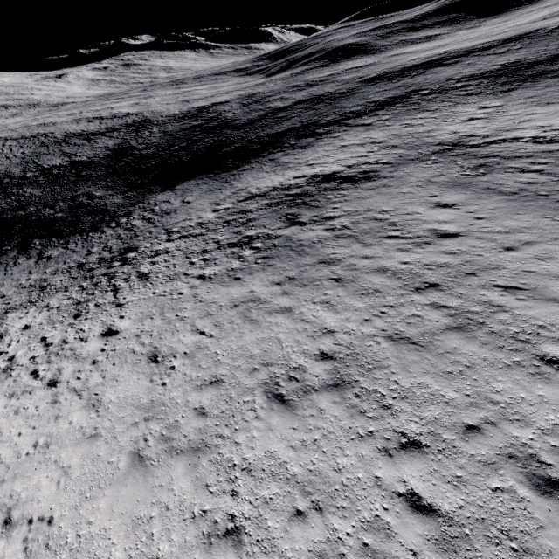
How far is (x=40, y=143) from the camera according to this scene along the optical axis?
2660 inches

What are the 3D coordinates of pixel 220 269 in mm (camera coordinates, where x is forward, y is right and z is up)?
(16531, -3487, 594)

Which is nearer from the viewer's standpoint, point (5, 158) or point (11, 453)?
point (11, 453)

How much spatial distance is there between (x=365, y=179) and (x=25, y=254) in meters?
40.9

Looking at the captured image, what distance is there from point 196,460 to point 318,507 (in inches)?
132

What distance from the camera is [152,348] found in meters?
12.2

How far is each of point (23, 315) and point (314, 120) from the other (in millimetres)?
39467

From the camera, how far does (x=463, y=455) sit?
227 inches

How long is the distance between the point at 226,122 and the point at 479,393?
5756 centimetres

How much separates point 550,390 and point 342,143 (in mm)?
27955

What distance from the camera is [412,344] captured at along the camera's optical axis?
328 inches

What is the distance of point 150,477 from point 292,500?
3.87 m

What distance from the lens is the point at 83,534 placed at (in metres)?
6.52

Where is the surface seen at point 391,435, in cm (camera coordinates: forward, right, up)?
(644, 259, -359)

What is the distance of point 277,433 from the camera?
7246 mm

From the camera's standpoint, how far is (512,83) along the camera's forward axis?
90.7 feet

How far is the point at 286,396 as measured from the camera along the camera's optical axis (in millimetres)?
8117

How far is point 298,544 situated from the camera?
209 inches

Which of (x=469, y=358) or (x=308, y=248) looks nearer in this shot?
(x=469, y=358)

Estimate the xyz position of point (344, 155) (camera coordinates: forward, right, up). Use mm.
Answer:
(25953, 6042, 11476)

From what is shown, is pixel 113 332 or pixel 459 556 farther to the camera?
pixel 113 332

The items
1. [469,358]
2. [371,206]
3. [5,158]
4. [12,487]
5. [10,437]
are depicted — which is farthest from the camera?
[5,158]

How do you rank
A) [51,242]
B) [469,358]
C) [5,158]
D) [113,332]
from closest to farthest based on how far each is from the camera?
[469,358], [113,332], [51,242], [5,158]
